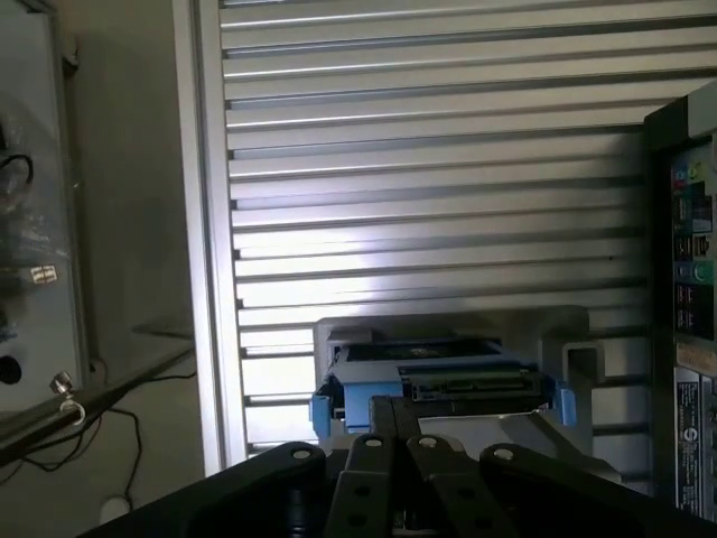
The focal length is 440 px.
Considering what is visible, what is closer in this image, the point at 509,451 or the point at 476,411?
the point at 509,451

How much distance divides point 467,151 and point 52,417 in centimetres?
45.3

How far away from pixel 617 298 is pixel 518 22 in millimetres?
230

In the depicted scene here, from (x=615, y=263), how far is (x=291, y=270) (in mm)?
257

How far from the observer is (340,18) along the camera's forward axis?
347 mm

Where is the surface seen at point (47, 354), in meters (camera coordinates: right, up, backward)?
(-0.750, -0.195, -1.053)

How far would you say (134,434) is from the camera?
1.217m

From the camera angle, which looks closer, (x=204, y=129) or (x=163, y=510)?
(x=163, y=510)

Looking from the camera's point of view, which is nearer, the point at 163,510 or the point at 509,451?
the point at 163,510

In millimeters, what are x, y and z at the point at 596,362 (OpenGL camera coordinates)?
(168, -62, -307)

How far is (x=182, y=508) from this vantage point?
0.079 m

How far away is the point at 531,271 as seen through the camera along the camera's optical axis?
34.8 centimetres

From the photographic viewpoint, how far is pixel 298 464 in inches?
3.76

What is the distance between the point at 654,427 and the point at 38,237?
122.8cm

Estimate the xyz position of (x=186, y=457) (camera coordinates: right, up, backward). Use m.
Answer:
(-0.474, -0.508, -1.210)

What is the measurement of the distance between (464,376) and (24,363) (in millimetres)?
1205

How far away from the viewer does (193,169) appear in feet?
1.157

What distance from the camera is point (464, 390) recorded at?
0.200m

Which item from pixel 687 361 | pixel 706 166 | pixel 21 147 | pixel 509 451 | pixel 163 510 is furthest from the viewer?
pixel 21 147

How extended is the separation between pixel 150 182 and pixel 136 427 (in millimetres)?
679

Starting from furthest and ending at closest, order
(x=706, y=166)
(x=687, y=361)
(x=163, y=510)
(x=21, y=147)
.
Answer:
(x=21, y=147) → (x=687, y=361) → (x=706, y=166) → (x=163, y=510)

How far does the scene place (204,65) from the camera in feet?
1.153

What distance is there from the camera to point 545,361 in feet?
1.109
